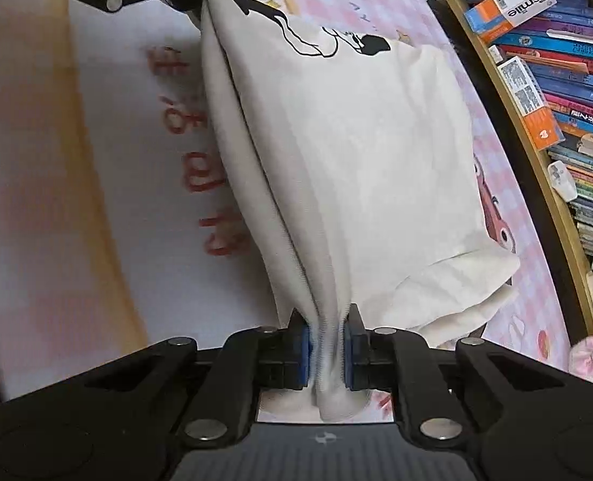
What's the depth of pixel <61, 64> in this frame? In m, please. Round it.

0.17

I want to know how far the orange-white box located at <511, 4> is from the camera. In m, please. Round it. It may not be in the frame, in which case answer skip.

0.46

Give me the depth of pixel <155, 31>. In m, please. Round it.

0.22

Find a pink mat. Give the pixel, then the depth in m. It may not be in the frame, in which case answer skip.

<336, 6>, 0.36 m

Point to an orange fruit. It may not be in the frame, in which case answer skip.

skip

